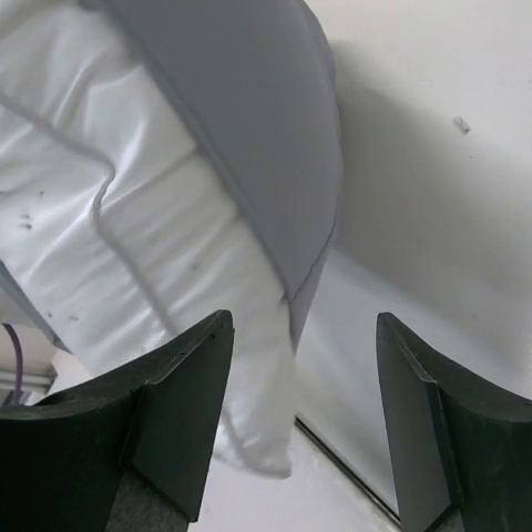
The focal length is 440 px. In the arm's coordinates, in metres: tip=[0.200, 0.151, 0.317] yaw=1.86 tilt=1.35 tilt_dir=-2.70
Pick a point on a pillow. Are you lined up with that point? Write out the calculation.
Pillow: pixel (78, 233)
Going straight down, the gripper lands at: (515, 406)
Offset right in the image ≈ -0.062 m
Offset up in the image ≈ 0.029 m
Image right, in the arm's axes = (cos(yaw), sin(yaw)) = (cos(1.86), sin(1.86)) = (-0.285, 0.958)
Image up, in the arm's axes = (-sin(yaw), cos(yaw)) = (-0.958, -0.285)
Move = offset right * image right + offset up * image up = -0.062 * (-0.285, 0.958) + 0.029 * (-0.958, -0.285) = (-0.010, -0.068) m
Goal = tip + move = (0.200, 0.151) + (-0.010, -0.068) = (0.190, 0.083) m
Distance to move = sqrt((-0.010)^2 + (-0.068)^2) = 0.069 m
Lined up (within 0.02 m)? 0.069 >= 0.02, so no
